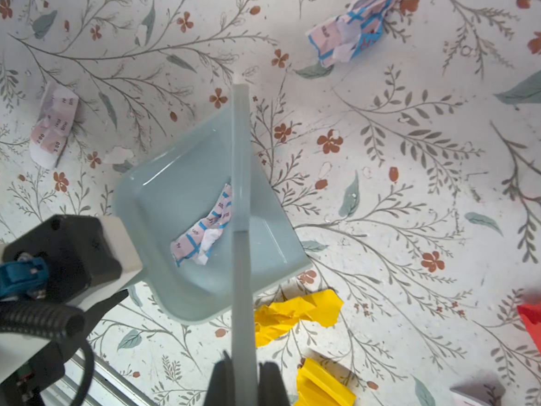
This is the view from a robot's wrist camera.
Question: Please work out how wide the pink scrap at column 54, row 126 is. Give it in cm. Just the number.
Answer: 3.4

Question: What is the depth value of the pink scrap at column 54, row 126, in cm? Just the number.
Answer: 28.4

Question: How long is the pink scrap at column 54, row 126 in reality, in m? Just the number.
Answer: 0.073

